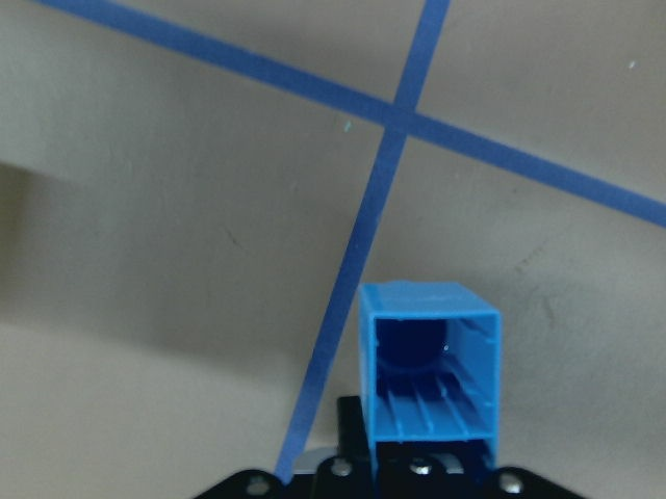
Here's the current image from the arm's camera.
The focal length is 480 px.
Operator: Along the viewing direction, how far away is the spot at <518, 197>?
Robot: About 207 millimetres.
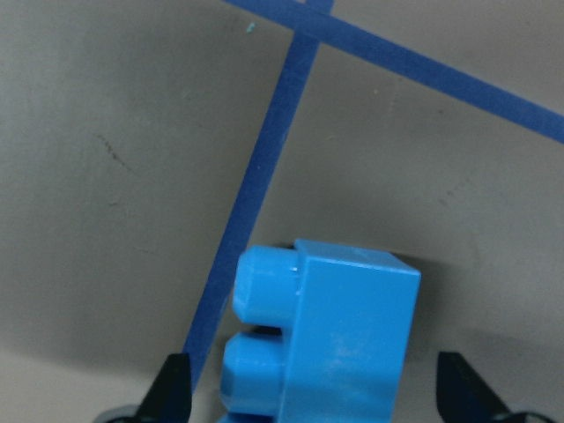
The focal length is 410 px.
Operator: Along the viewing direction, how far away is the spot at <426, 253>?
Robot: About 165 millimetres.
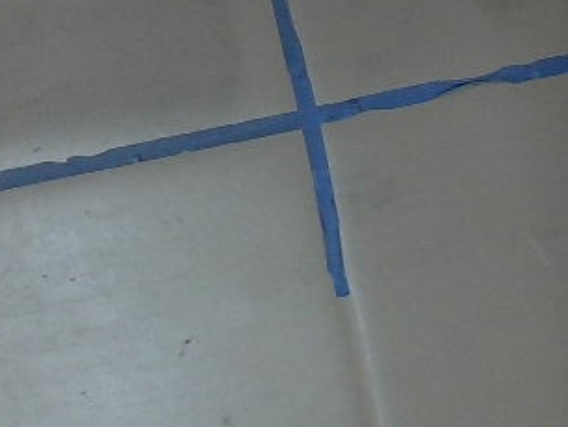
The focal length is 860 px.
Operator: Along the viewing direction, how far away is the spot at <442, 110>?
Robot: About 462 millimetres.
